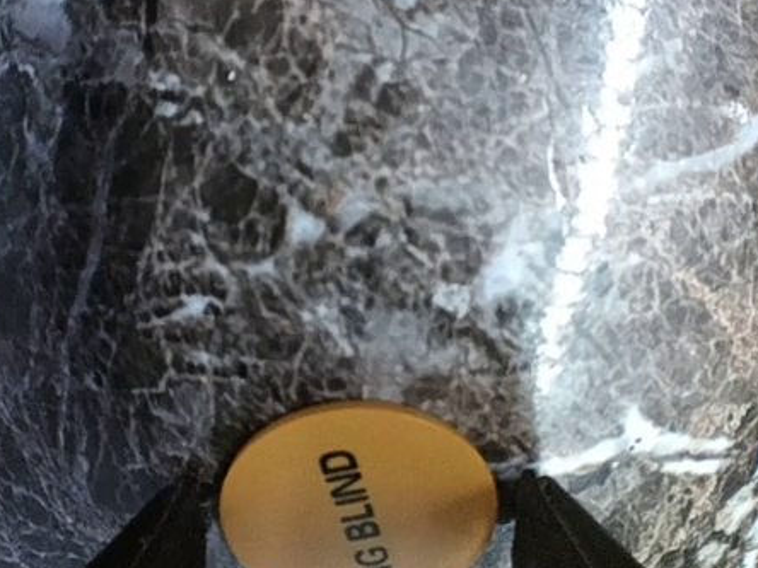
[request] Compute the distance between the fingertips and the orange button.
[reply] Approx. 0.4cm
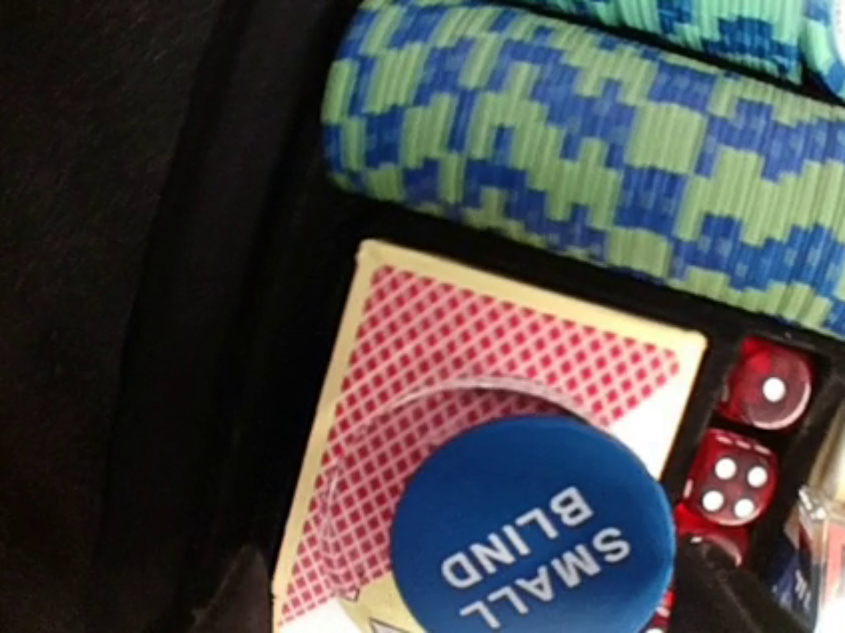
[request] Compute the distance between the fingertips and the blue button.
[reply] Approx. 1.6cm
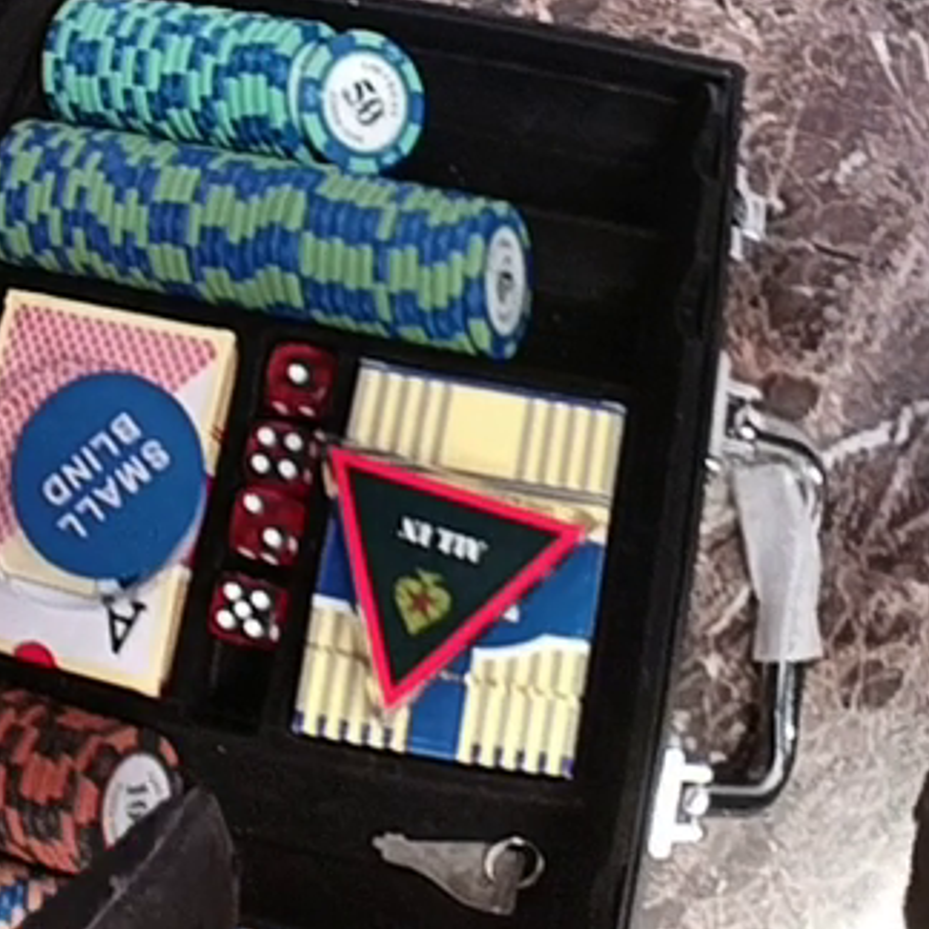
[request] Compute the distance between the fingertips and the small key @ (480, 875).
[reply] Approx. 14.7cm
